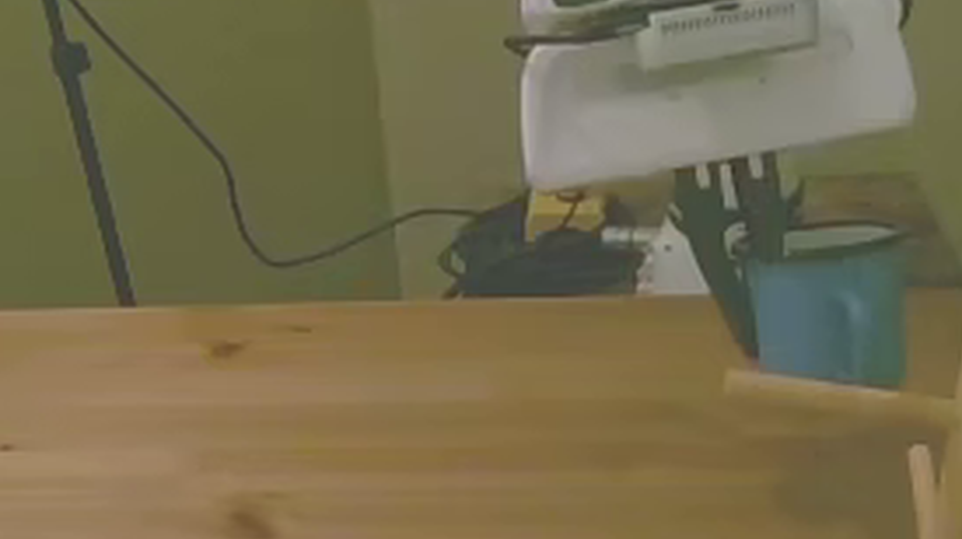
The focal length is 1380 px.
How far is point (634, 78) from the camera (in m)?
0.681
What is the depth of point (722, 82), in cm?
68.0
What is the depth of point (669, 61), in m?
0.681
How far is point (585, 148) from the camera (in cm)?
68.0
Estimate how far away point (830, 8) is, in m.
0.679
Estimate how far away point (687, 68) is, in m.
0.681
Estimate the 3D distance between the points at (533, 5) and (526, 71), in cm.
3.1
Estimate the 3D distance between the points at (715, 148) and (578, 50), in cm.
8.3
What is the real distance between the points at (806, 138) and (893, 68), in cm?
5.5
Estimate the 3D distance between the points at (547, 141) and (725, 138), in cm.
8.9
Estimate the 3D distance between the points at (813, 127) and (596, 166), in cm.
11.0
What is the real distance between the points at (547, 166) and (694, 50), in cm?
9.3
